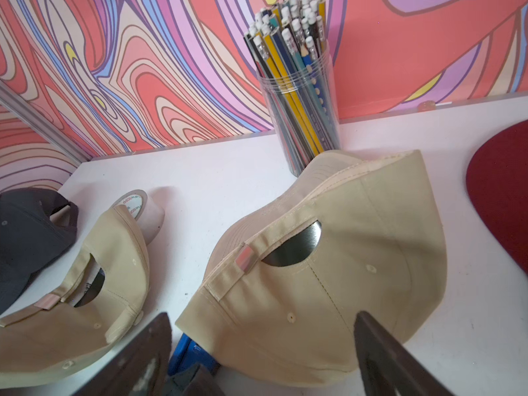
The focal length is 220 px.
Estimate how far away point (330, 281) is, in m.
0.221
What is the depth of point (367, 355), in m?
0.090
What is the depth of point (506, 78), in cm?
30.7
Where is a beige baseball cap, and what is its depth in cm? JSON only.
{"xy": [319, 274], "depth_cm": 23.0}
